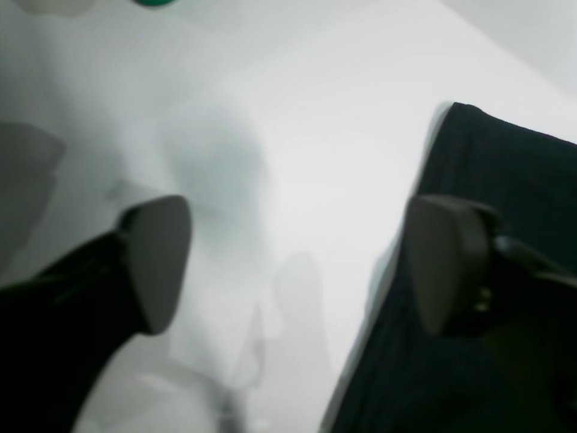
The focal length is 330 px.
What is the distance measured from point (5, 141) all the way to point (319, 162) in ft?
0.754

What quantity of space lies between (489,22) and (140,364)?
1.049 feet

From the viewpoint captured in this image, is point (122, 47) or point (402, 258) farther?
point (122, 47)

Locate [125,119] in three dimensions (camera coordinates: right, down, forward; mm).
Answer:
(-116, -69, 238)

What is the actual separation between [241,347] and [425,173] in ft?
0.497

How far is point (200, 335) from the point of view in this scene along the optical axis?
19.4 cm

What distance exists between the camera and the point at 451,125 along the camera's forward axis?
0.204 m

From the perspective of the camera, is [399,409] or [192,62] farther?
[192,62]

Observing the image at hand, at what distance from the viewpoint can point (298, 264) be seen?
19.6 centimetres

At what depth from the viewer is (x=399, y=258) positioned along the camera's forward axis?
18.7 cm

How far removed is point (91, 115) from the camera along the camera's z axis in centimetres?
24.2

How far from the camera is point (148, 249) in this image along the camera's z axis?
8.2 centimetres

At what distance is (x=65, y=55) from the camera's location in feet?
0.860

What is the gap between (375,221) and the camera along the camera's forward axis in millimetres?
196

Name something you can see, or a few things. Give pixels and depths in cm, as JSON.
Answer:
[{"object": "dark fabric", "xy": [562, 199], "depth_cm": 18.7}]

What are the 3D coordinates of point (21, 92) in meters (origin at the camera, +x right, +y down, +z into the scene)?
(-0.203, -0.094, 0.257)

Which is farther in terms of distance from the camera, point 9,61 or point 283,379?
point 9,61

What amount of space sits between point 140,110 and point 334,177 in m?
0.148
